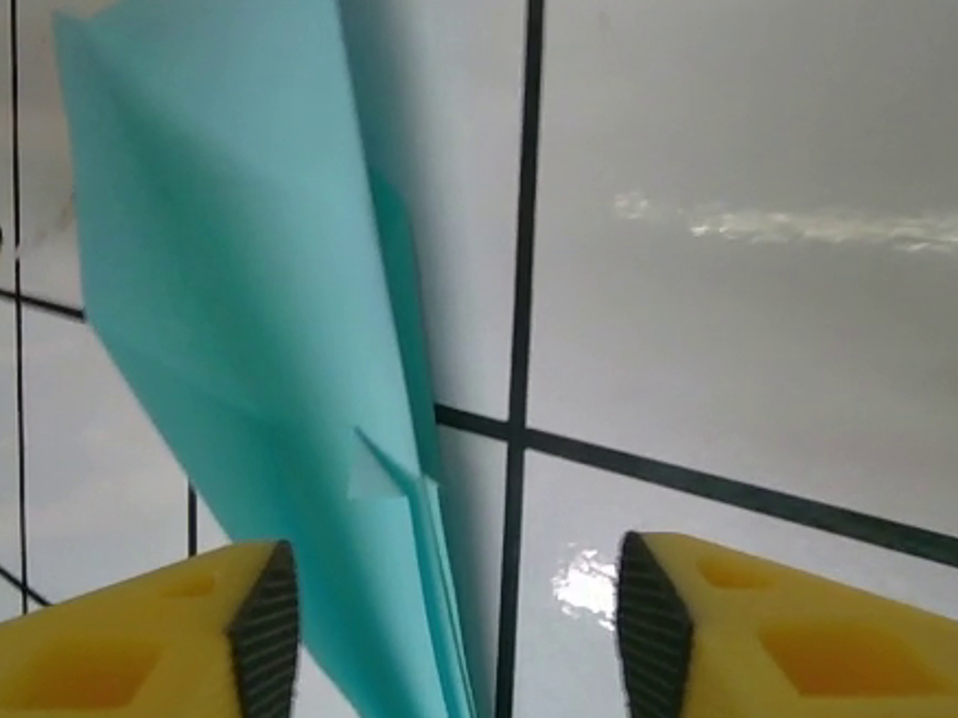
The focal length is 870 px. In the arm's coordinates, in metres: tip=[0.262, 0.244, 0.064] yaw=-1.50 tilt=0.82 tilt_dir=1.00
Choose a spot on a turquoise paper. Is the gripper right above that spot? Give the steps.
Turquoise paper: at (248, 259)
Going straight down, the gripper lands at: (684, 478)
Offset right in the picture ~ -0.092 m
Offset up in the picture ~ 0.036 m
Picture right, in the arm's axes = (cos(yaw), sin(yaw)) = (cos(-1.50), sin(-1.50)) = (0.071, -0.997)
Picture up, in the arm's axes = (-sin(yaw), cos(yaw)) = (0.997, 0.071)
Move = offset right * picture right + offset up * picture up = -0.092 * (0.071, -0.997) + 0.036 * (0.997, 0.071) = (0.029, 0.094) m
Goal = tip + move = (0.262, 0.244) + (0.029, 0.094) = (0.291, 0.338) m
Length of the move = sqrt(0.029**2 + 0.094**2) = 0.098 m
Lined up (within 0.02 m)? 0.098 >= 0.02, so no
